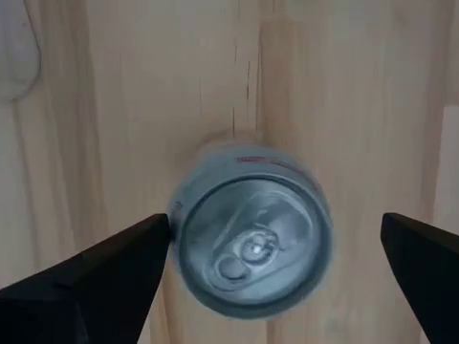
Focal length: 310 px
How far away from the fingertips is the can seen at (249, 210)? I'd put it at 1.2 cm.
